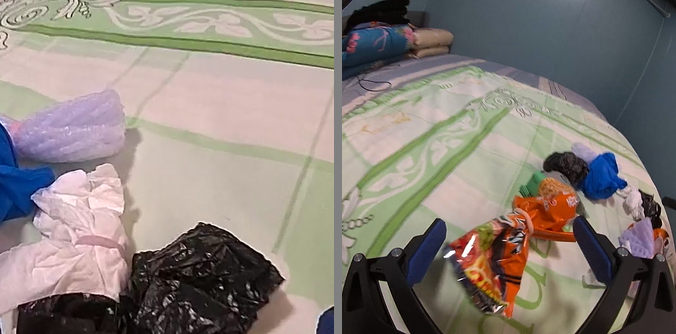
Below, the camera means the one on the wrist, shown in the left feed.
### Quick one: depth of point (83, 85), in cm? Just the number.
32.7

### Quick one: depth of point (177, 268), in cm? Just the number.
15.9

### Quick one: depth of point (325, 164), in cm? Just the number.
20.7

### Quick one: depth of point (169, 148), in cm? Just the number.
25.3

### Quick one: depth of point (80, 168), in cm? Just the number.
24.8

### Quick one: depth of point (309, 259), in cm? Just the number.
17.3

